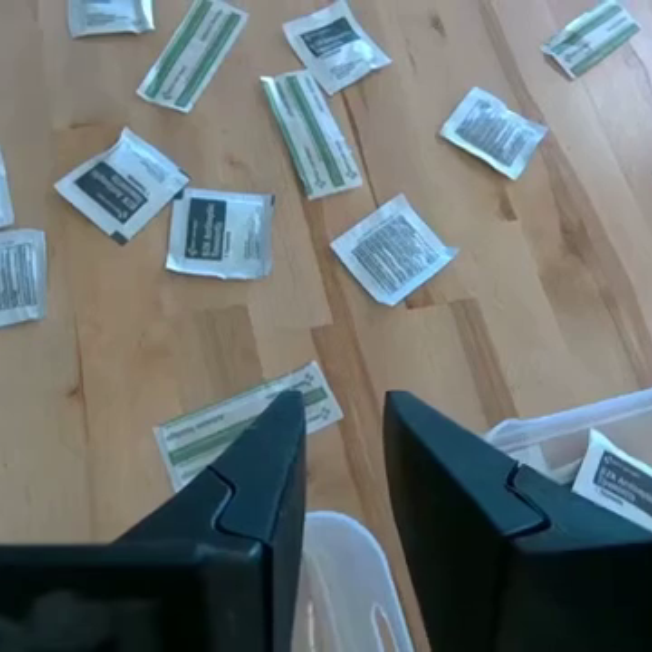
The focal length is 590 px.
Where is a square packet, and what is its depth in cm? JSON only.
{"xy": [221, 220], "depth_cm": 32.9}
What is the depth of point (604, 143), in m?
0.391
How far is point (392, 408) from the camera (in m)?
0.099
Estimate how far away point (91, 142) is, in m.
0.333
